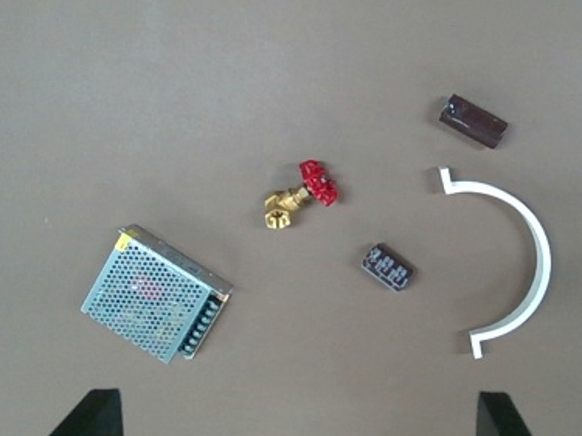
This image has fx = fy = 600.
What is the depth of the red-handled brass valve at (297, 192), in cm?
62.5
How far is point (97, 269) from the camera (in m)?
0.66
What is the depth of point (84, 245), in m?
0.66
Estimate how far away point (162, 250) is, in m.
0.63
